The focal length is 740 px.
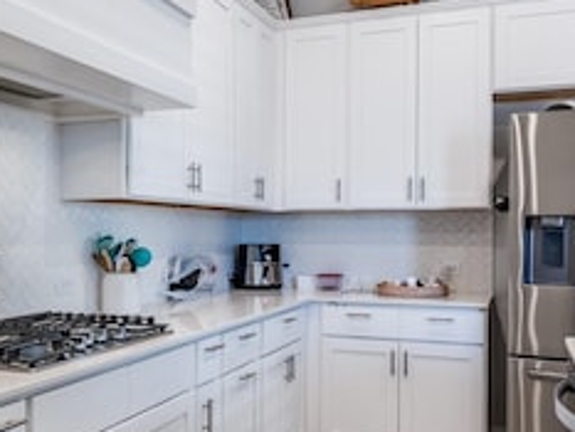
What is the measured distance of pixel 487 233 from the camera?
4.16 meters

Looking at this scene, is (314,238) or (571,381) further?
(314,238)

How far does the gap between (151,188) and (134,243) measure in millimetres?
347

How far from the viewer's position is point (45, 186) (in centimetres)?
267

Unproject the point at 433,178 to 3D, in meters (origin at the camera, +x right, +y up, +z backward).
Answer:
(0.74, 0.18, -3.94)

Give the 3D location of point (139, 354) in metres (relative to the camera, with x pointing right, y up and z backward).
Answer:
(-0.43, -0.40, -2.06)

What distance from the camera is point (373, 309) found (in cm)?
375

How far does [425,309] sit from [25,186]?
2.02m

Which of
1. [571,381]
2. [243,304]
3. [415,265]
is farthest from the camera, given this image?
[415,265]

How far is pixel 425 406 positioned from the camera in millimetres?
3654

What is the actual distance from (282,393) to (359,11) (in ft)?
6.93

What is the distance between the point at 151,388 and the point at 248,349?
0.84 meters

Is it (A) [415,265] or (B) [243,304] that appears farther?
(A) [415,265]

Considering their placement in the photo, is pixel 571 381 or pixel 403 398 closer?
pixel 571 381

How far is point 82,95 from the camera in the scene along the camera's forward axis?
2.35 metres

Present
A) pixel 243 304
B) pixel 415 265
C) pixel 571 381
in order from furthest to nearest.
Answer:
pixel 415 265 → pixel 243 304 → pixel 571 381

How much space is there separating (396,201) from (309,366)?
99 cm

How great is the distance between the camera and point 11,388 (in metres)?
1.53

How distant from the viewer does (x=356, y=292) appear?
4269mm

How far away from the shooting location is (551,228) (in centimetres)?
338

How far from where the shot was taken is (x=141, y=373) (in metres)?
2.11

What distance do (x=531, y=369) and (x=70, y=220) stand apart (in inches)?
83.9

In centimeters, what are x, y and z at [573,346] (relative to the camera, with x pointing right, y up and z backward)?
(79, -37, -211)
